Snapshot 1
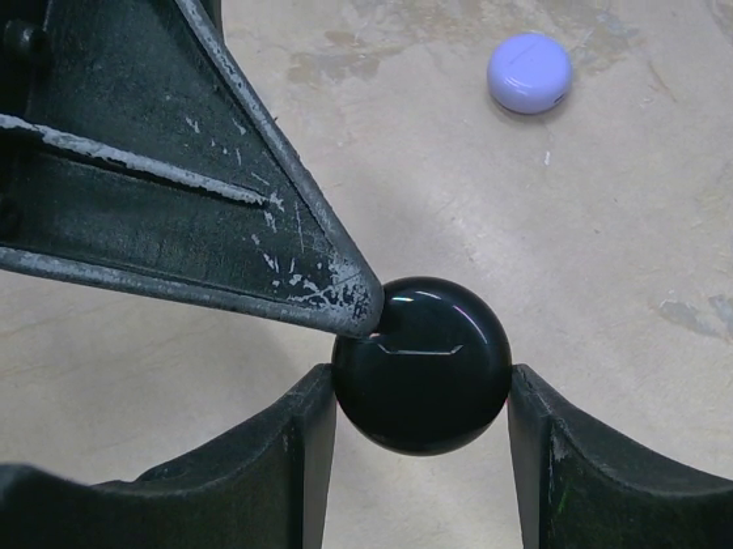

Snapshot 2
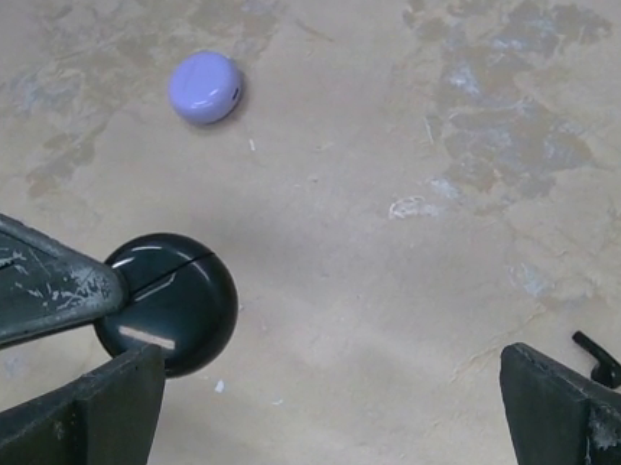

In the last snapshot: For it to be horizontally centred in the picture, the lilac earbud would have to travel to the right.
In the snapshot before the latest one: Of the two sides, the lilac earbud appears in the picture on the right.
